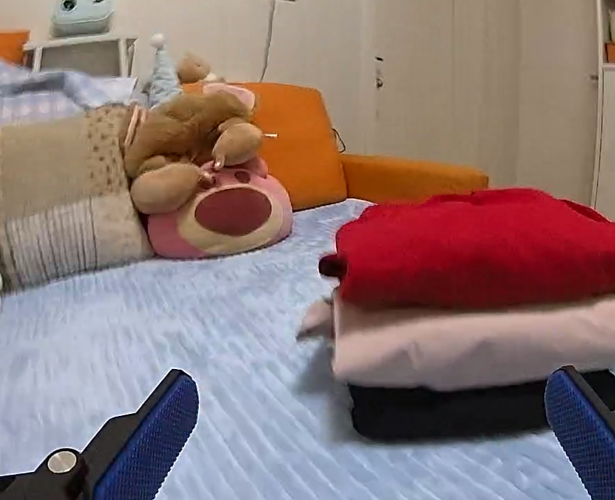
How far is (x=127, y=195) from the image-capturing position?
889 mm

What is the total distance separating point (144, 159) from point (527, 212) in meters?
0.787

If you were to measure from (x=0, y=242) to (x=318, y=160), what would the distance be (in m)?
0.900

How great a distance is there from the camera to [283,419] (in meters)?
0.404

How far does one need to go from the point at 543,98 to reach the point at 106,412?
8.409 feet

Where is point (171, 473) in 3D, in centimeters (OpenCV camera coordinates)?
(-12.5, 19.4, 33.2)

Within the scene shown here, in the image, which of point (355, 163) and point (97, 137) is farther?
point (355, 163)

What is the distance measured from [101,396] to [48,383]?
0.089 meters

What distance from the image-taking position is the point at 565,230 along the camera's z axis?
0.335 metres

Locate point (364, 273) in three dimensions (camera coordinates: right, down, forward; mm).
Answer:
(45, 19, 344)

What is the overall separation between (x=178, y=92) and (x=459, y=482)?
1033 millimetres

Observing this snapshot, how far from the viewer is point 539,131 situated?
2.215 metres

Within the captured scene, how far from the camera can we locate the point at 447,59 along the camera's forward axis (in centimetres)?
221.1

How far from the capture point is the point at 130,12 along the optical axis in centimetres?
116.5

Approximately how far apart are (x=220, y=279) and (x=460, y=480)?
0.579m

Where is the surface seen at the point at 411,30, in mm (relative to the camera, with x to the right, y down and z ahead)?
(517, -1155, 2017)

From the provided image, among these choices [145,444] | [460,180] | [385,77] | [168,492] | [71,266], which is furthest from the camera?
[385,77]

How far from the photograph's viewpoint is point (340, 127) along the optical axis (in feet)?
5.754

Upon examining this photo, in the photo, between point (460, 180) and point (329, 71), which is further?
point (329, 71)

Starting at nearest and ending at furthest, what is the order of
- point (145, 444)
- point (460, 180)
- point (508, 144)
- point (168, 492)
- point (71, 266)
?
point (145, 444), point (168, 492), point (71, 266), point (460, 180), point (508, 144)

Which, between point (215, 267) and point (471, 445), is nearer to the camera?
point (471, 445)

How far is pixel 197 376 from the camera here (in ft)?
1.574

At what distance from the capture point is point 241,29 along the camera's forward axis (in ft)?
4.582
